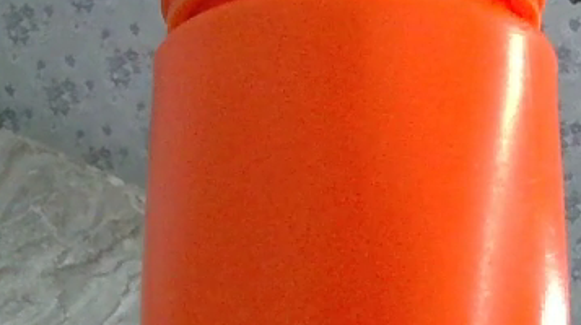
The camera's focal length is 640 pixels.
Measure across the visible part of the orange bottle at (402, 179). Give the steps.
Actual size ≈ 4.6 cm
Endpoints: (150, 179), (560, 179)
Size in the image = 560 - 150 = 410 px
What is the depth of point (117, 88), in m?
0.707
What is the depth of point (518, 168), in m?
0.066
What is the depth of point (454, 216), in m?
0.061
